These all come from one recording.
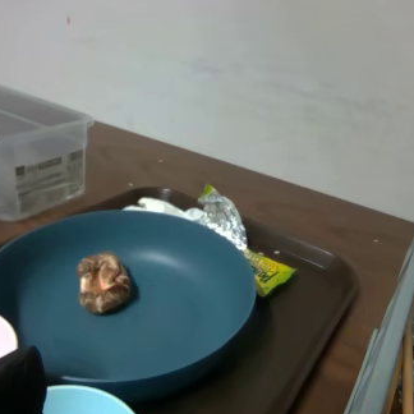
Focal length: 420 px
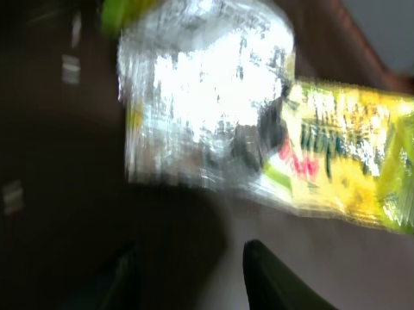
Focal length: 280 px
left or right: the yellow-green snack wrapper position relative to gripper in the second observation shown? right
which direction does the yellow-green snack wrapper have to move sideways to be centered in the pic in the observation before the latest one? left
